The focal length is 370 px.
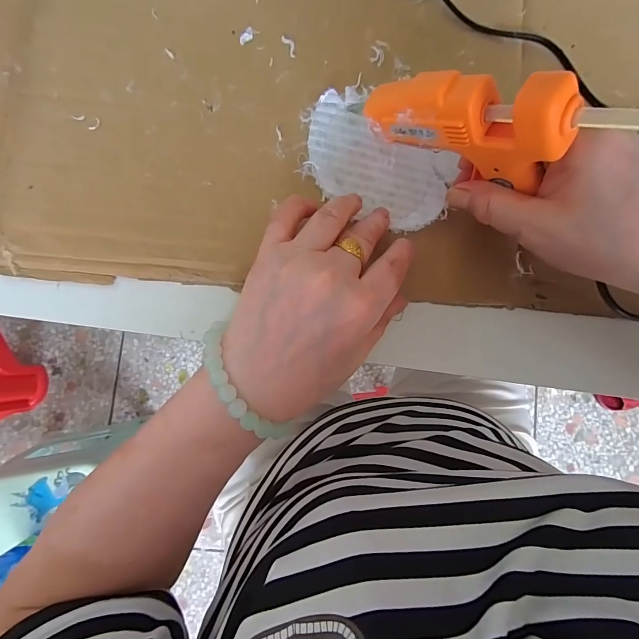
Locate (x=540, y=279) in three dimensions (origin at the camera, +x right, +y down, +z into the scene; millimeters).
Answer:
(154, -28, 259)

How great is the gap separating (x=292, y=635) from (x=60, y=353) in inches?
42.49

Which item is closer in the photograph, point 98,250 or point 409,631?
point 409,631

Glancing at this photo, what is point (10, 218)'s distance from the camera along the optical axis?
23.7 centimetres

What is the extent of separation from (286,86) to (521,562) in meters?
0.30

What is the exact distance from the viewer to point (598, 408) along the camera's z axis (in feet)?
3.52

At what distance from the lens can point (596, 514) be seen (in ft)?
0.60

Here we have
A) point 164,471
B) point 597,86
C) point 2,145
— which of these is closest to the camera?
point 164,471

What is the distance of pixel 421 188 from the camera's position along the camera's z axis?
0.842 ft

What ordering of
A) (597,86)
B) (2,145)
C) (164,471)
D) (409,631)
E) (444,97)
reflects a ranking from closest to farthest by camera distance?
(409,631) → (444,97) → (164,471) → (2,145) → (597,86)

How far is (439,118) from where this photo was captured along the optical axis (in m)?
0.19

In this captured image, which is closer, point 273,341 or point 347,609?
point 347,609

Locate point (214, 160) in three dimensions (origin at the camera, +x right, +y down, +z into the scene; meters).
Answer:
(-0.070, -0.106, 0.248)

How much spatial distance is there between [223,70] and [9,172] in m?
0.15

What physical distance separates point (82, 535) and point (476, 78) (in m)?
0.31

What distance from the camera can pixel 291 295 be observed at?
0.621 feet

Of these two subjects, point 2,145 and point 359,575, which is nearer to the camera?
point 359,575

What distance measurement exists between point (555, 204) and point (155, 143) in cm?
24.1

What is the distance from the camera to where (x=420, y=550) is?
17.0 centimetres

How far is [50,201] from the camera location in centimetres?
23.7

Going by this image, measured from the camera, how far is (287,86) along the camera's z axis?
0.26 m

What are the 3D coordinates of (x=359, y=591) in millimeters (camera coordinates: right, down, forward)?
(17, 113, 155)

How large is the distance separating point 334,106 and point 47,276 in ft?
0.71
